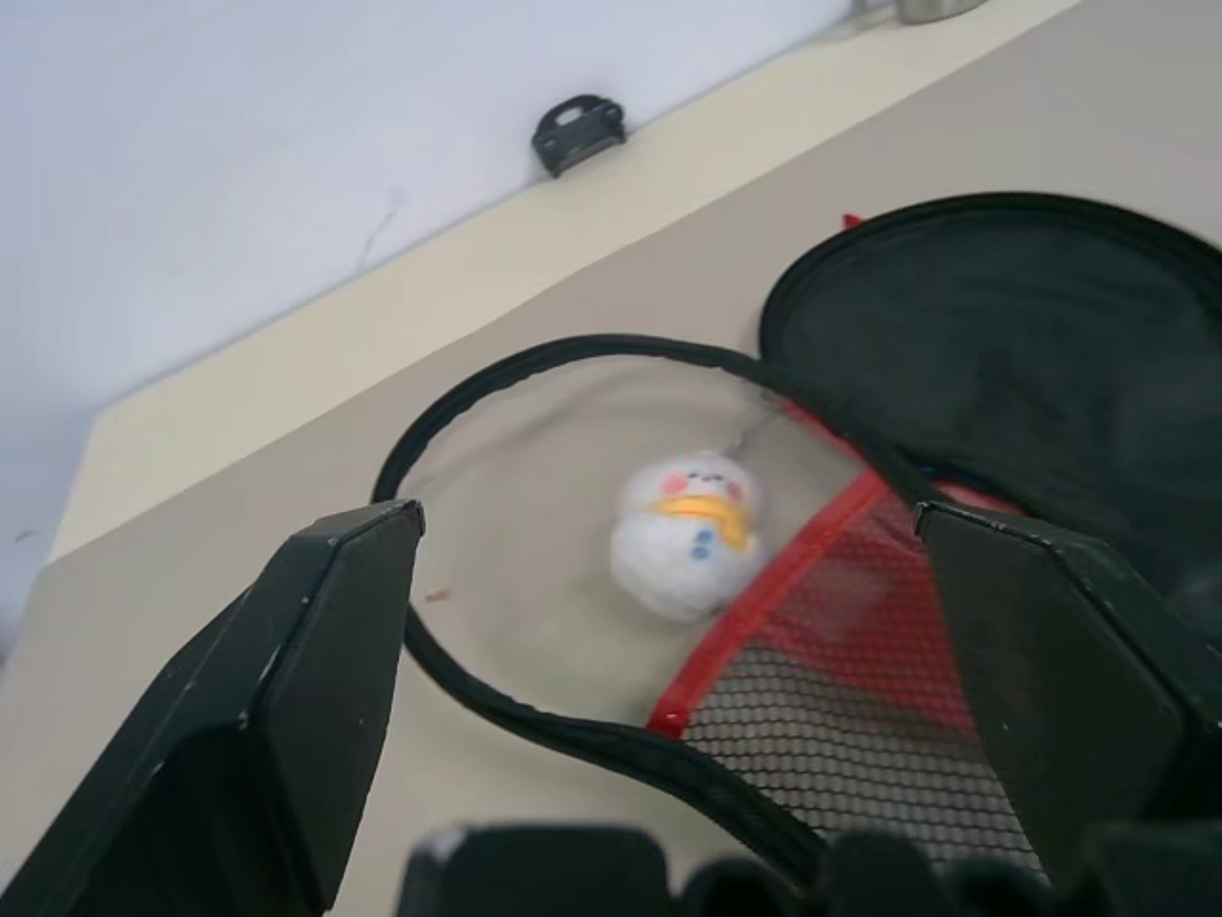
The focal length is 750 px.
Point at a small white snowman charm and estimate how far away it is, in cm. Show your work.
Position in the image: (686, 533)
Edge pixels: (609, 547), (757, 528)
Size in the image = sqrt((757 - 609)**2 + (547 - 528)**2) = 149 px
Actual size ~ 5.3 cm
Distance from the camera = focal length * actual size / size in the image = 750 * 5.3 / 149 = 26.7 cm
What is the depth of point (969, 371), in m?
0.29
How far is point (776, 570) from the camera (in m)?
0.22
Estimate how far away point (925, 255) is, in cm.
35.0
